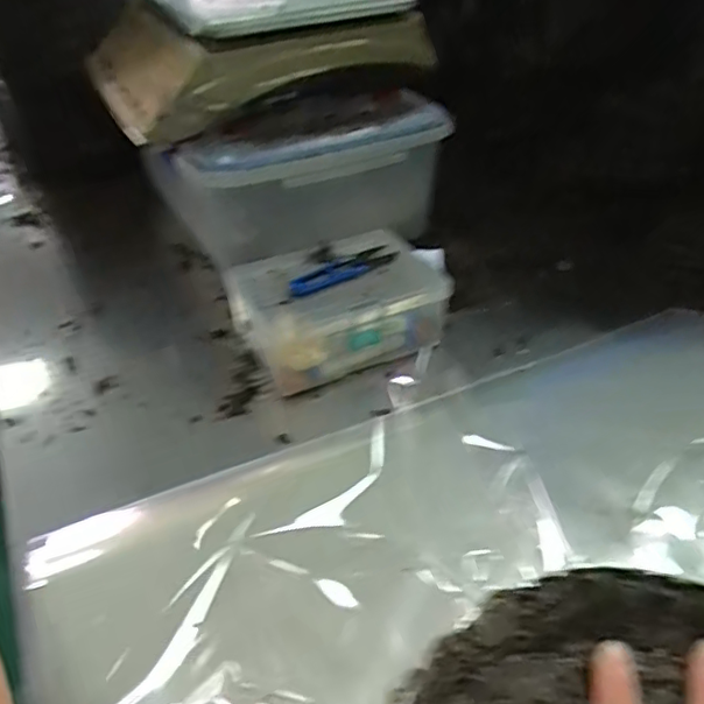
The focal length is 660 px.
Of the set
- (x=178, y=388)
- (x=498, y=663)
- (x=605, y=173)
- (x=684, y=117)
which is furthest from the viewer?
(x=605, y=173)

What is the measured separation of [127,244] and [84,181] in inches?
4.76

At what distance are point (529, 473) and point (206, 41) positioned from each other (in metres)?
0.413

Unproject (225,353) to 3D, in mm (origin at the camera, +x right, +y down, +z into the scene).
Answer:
(-122, 2, 637)

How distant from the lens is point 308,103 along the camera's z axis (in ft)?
2.056

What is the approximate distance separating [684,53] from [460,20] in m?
0.293

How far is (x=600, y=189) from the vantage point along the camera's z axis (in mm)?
740

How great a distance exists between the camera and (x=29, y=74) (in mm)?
753

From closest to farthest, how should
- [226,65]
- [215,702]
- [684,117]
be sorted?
[215,702], [226,65], [684,117]

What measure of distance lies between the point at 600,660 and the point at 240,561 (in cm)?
21.8

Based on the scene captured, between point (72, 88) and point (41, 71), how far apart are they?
0.061 meters

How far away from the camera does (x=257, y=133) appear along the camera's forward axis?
0.636 meters

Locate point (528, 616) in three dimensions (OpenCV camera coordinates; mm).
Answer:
(78, 116, 290)

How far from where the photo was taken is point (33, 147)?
0.918 meters

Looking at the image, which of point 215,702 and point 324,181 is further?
point 324,181

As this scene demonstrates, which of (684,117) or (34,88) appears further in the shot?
(34,88)

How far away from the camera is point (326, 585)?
421 millimetres

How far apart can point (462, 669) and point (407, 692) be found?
25mm

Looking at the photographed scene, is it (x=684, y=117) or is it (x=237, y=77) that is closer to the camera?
(x=237, y=77)

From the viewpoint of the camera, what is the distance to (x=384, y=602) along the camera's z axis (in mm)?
423

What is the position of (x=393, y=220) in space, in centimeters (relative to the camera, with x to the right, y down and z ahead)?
(5.3, -16.8, 84.3)

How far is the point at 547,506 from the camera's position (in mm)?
455

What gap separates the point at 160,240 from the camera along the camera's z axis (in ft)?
2.556
